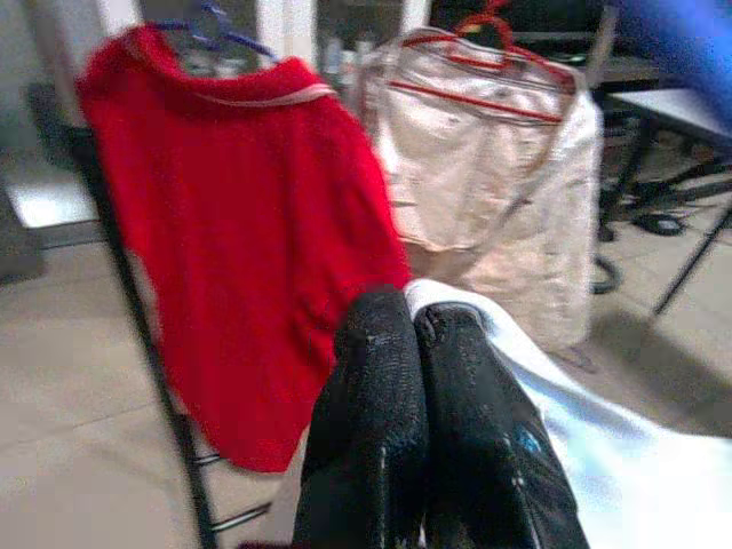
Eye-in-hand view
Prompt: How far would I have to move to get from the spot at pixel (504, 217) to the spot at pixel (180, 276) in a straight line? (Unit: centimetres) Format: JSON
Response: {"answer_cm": 45.7}

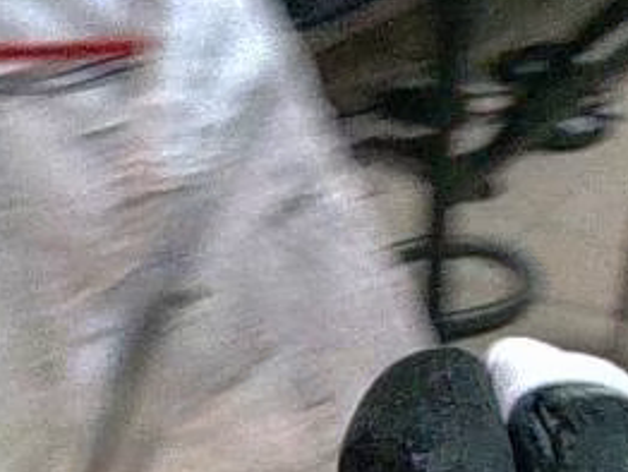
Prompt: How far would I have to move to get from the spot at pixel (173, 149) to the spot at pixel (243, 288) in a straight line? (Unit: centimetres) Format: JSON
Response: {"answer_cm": 7.8}

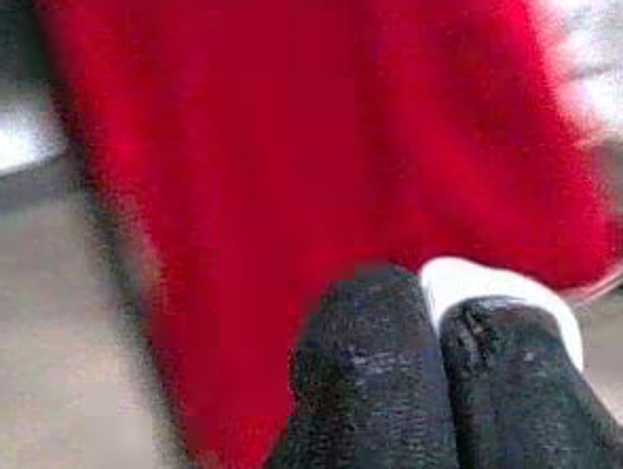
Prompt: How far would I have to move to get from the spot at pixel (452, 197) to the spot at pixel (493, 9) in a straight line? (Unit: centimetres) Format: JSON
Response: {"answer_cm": 11.2}

